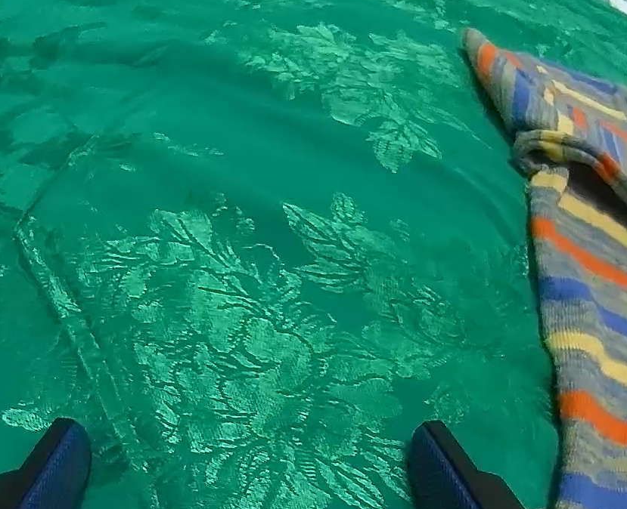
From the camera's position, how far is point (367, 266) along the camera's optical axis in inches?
6.13

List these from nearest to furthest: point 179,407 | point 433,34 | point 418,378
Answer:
point 179,407, point 418,378, point 433,34

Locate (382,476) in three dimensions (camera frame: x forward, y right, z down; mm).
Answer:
(113, 20, 58)

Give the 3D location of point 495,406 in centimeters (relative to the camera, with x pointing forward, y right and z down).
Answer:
(13.3, 5.8, 4.6)

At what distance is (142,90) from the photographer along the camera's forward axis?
0.644 ft

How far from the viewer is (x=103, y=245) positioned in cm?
13.8

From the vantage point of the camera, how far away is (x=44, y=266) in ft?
0.421

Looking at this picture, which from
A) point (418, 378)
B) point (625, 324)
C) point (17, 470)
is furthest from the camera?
point (625, 324)

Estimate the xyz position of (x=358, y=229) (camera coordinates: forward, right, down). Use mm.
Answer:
(166, 16, -9)

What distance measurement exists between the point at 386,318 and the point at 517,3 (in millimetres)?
505

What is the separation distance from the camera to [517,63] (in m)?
0.307

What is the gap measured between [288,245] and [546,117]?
0.163 meters

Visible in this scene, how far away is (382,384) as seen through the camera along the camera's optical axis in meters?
0.130

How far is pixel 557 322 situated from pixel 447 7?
0.312 m

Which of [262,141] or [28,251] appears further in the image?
[262,141]

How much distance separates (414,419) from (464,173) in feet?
0.392

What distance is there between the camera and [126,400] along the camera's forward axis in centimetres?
11.0

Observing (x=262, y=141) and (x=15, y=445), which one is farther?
(x=262, y=141)

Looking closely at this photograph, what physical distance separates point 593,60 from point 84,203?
0.473 metres

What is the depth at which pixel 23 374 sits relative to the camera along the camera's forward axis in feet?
0.351

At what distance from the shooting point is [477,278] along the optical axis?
0.540 feet

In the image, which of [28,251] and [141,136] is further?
[141,136]

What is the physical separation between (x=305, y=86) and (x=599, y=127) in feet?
0.709
